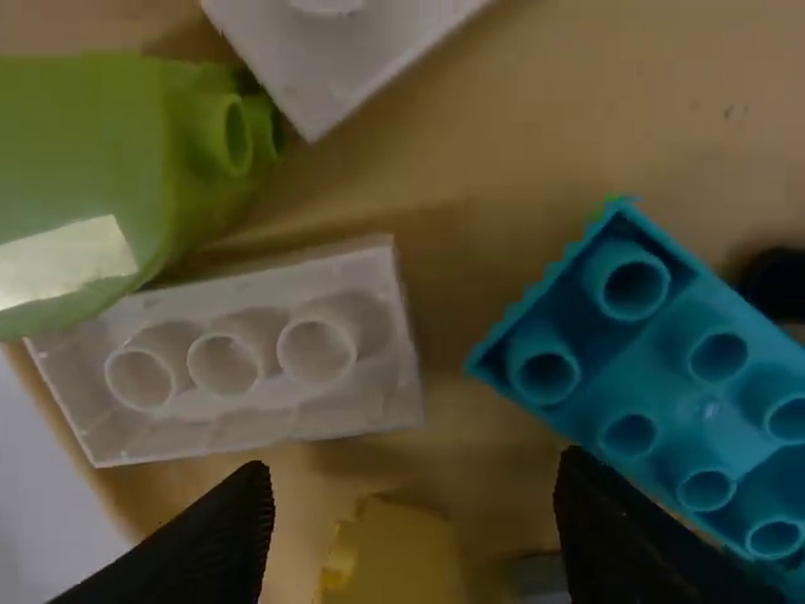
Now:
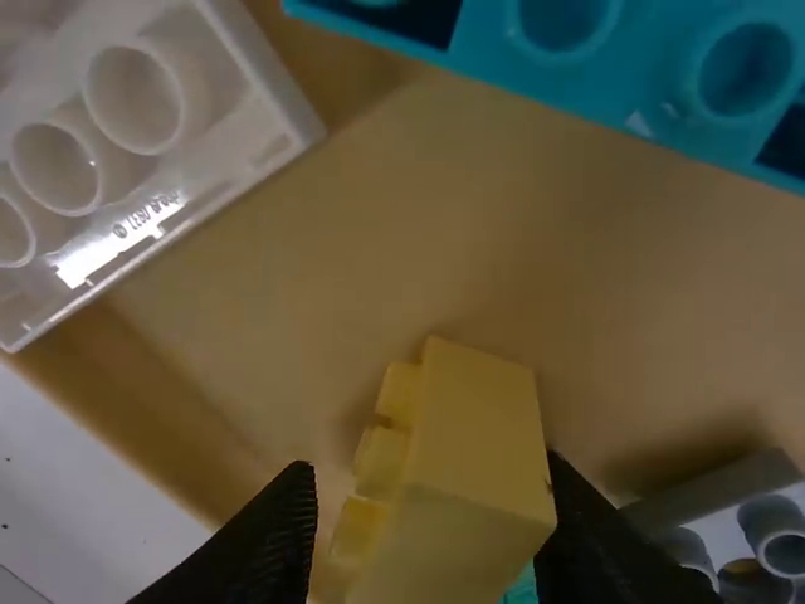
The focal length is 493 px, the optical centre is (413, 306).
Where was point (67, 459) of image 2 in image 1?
out of view
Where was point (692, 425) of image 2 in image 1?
out of view
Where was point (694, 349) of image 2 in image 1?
out of view
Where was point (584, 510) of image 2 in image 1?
on the gripper
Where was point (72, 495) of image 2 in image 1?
out of view
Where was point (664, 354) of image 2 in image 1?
out of view
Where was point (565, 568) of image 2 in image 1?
on the gripper
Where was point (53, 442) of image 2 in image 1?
out of view
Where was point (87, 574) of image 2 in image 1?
out of view
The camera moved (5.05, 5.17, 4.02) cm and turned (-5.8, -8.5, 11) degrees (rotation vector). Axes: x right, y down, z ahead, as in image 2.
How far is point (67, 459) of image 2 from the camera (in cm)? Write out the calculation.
Match in image 1: out of view, so can't triangulate
Depth ≈ 11.5 cm
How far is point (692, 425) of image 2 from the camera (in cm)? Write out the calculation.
Match in image 1: out of view, so can't triangulate
Depth ≈ 9.1 cm
